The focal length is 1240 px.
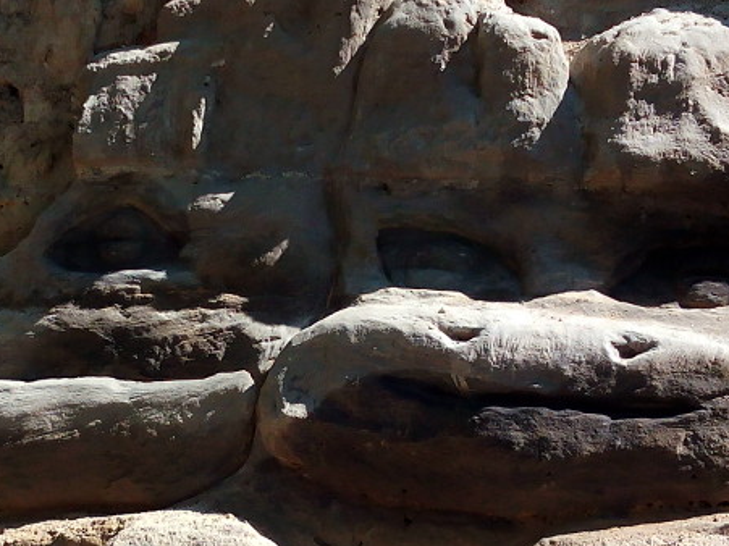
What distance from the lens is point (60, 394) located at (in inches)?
173

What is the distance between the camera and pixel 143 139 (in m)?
4.79

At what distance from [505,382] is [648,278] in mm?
853

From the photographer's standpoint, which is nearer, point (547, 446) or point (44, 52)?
point (547, 446)

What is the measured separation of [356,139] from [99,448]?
1485mm

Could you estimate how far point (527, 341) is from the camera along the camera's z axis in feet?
13.0

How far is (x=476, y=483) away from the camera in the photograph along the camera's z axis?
3935mm

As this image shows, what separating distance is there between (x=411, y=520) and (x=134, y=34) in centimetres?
251

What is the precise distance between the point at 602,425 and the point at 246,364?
134 cm

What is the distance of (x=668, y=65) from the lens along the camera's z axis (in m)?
4.48

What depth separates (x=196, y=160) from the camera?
4789 mm

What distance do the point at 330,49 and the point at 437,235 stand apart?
87 cm

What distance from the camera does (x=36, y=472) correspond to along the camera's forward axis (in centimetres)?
435

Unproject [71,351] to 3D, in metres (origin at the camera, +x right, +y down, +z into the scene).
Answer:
(-1.08, 0.29, 4.58)

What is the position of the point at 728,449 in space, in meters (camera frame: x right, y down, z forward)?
(1.13, 0.55, 3.85)

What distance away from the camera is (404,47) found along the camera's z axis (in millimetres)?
4693

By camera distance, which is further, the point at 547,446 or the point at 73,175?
the point at 73,175

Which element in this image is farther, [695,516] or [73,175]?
[73,175]

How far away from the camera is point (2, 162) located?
5.22 m

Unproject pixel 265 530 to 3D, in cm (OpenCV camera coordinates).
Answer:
(-33, 85, 407)

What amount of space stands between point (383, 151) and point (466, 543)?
4.93 feet
